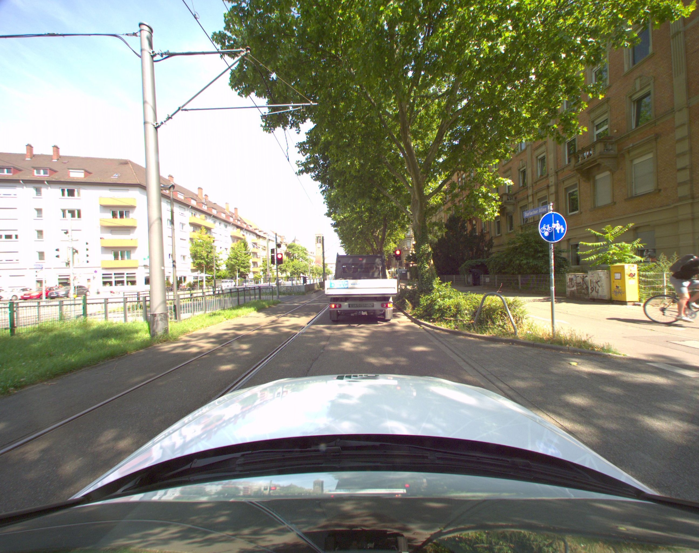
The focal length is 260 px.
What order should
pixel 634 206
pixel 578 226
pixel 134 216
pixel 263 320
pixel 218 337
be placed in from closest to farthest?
pixel 218 337
pixel 263 320
pixel 634 206
pixel 578 226
pixel 134 216

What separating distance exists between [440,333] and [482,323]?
3.54ft

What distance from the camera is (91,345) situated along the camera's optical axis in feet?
18.9

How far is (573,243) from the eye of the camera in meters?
18.7

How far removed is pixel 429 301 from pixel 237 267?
151 ft

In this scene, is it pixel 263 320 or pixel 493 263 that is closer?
pixel 263 320

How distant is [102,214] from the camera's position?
36736 mm

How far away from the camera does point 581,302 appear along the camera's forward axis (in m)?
9.58

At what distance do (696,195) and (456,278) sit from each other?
61.3 feet

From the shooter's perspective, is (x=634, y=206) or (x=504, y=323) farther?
(x=634, y=206)

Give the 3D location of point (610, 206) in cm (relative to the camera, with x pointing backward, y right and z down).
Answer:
(-1567, 1534, -404)

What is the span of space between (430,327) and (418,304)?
289cm

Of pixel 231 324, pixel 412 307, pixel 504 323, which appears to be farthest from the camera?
pixel 412 307

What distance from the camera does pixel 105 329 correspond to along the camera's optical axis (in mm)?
7123

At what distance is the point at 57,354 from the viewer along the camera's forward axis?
5218mm

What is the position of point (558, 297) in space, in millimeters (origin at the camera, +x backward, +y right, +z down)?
(-11414, 8890, 962)

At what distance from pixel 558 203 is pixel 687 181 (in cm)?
780

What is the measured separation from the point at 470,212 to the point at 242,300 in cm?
1242

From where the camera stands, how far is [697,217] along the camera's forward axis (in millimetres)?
11602

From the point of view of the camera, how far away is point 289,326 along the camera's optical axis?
26.2ft

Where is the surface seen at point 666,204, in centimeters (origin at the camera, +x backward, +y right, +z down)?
(-1287, 1536, -342)

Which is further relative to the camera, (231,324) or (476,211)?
(476,211)

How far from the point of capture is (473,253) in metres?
28.1
